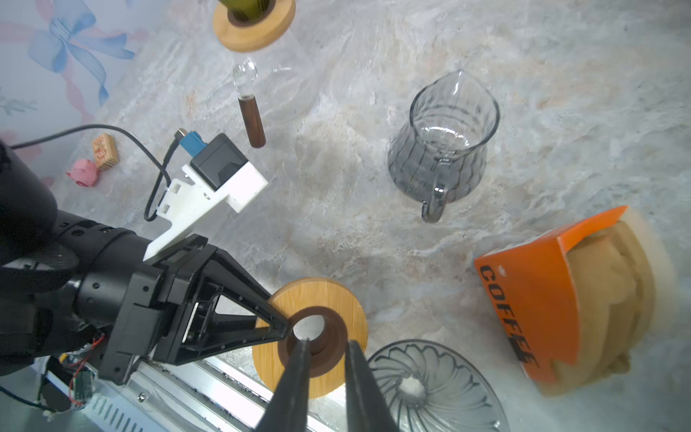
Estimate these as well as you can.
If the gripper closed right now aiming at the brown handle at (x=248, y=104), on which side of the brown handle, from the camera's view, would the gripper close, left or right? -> right
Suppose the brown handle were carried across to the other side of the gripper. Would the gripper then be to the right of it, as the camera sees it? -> no
